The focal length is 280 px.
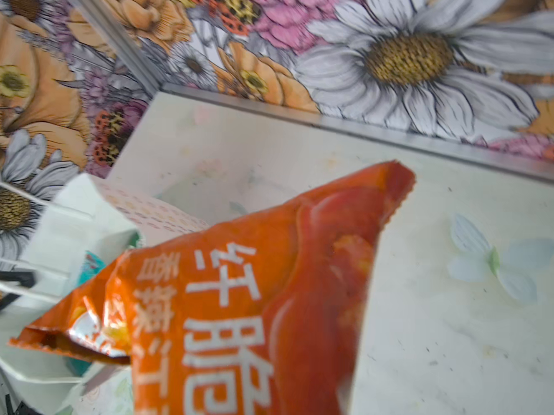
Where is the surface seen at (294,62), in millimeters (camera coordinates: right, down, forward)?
(26, -227, 483)

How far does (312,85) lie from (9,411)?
2.816ft

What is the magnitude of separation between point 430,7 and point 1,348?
0.560 metres

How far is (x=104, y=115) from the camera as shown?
677mm

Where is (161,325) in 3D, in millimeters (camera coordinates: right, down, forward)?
(-28, 27, 64)

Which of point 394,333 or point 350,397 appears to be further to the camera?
point 394,333

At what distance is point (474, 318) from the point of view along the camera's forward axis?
38.5 centimetres

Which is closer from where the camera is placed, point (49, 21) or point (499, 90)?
point (499, 90)

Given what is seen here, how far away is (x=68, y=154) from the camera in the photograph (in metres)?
0.627

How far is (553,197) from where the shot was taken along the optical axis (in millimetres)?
413

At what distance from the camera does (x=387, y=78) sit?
43.0 cm

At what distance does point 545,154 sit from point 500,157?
4.4cm

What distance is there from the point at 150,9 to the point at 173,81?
0.764 ft

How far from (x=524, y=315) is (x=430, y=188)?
176 millimetres

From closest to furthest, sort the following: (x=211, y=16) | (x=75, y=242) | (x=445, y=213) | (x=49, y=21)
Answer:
1. (x=75, y=242)
2. (x=445, y=213)
3. (x=211, y=16)
4. (x=49, y=21)

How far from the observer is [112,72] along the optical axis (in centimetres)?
66.3

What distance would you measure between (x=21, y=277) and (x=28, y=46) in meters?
0.489

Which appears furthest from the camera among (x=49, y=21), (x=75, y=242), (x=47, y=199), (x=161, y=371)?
(x=47, y=199)

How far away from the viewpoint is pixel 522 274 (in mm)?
391

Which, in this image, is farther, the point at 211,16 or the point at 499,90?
the point at 211,16

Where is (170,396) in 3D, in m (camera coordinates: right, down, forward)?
(-0.023, 0.038, 0.057)

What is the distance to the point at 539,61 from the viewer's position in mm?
333

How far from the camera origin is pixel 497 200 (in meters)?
0.427
